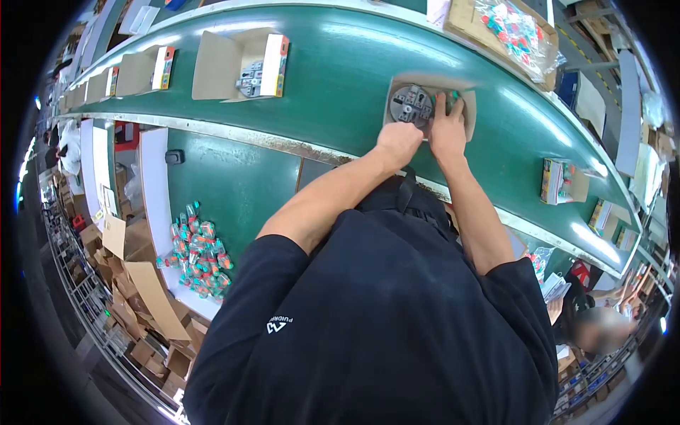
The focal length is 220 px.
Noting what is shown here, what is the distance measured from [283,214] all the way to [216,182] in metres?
0.493

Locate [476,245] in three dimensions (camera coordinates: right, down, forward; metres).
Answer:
(0.207, 0.059, 0.315)

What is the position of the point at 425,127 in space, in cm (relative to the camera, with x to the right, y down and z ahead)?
(18.4, -20.8, 49.8)

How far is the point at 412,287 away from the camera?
0.197 m

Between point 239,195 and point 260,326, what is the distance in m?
0.569

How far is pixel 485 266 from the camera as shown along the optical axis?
0.291 meters

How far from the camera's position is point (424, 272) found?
0.216 meters

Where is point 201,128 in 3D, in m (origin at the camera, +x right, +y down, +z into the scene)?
(-0.487, -0.264, 0.543)

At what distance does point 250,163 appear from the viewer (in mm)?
578

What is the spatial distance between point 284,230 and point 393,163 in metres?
0.218

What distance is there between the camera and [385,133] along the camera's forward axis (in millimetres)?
408

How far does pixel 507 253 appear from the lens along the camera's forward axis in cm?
27.9

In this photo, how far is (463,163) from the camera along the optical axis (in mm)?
383

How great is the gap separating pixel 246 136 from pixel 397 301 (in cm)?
57.3

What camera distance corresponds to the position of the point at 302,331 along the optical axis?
0.153 m

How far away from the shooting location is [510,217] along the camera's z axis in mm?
560

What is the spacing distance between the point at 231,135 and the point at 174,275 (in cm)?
78.3

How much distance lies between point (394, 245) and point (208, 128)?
65.4 centimetres
